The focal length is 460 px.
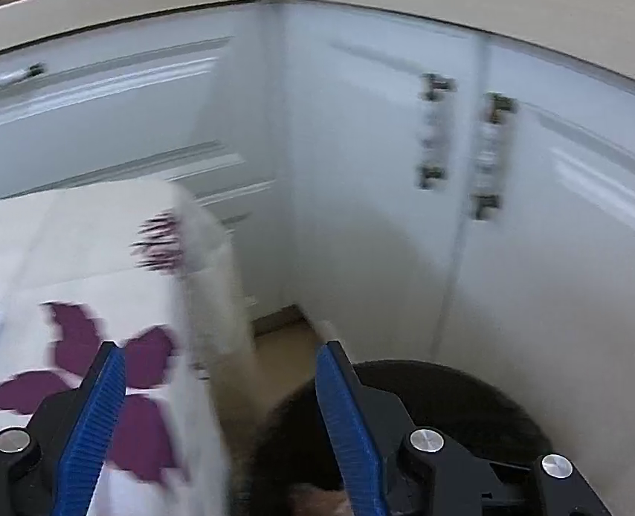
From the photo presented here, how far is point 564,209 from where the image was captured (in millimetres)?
341

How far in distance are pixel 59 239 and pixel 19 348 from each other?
0.367ft

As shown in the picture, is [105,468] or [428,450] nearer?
[428,450]

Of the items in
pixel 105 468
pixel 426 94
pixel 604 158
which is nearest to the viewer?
pixel 105 468

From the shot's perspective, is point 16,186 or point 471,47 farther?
point 16,186

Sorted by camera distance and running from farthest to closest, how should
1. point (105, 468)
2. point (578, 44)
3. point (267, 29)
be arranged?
point (267, 29)
point (578, 44)
point (105, 468)

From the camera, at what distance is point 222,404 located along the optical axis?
0.513 m

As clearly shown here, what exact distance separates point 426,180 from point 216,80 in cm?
38.0

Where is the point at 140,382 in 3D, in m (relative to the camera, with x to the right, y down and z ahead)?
(-0.081, 0.060, 0.198)

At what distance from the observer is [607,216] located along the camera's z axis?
0.304 meters

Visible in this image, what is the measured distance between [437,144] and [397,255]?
0.620ft

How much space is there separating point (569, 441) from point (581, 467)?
0.105 ft

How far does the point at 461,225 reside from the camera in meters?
0.464

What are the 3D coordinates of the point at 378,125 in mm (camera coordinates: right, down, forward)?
(77, -157, 536)

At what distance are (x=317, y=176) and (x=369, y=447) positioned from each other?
0.660 metres

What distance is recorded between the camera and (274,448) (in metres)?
0.380

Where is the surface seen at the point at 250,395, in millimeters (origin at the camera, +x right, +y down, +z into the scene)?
(-79, 174, 558)

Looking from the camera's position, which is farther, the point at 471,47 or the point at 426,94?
the point at 426,94

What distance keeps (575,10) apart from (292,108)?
1.763ft

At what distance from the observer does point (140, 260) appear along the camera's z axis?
275 mm

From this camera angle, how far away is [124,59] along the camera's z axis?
22.11 inches

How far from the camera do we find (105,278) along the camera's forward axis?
26.1 centimetres

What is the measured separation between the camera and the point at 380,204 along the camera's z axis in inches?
23.25
